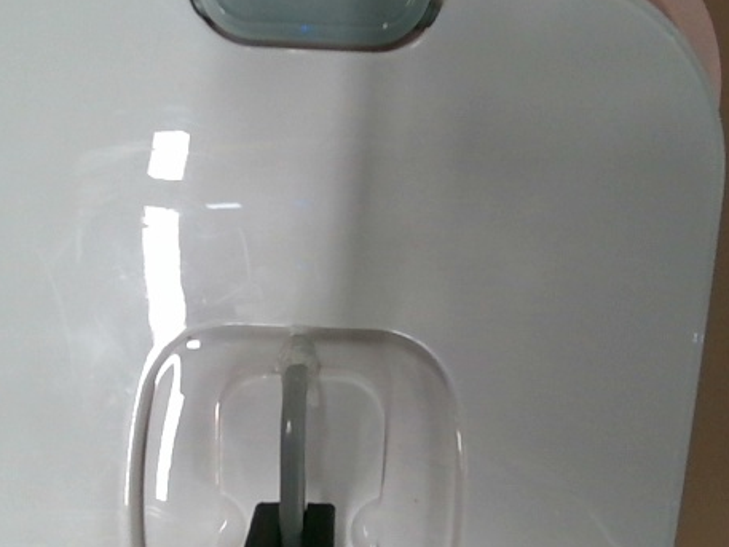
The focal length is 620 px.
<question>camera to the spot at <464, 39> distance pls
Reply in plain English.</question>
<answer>It's about 16.9 centimetres away.</answer>
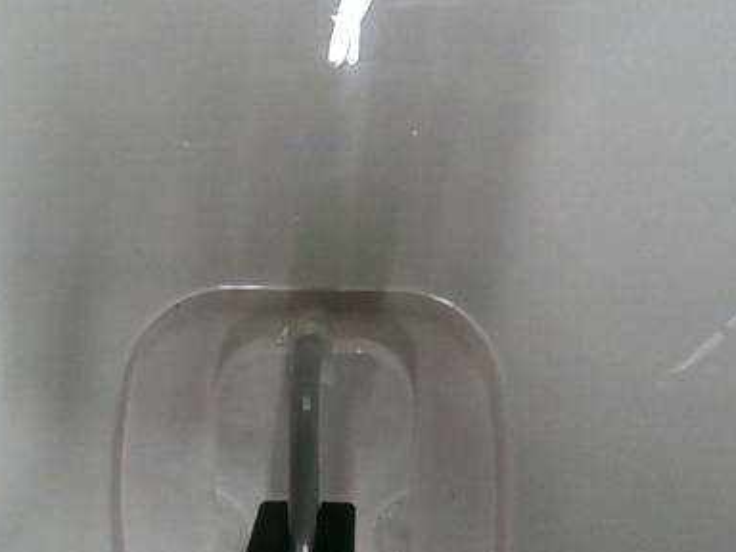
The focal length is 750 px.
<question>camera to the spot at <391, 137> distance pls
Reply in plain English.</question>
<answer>It's about 17.4 centimetres away.</answer>
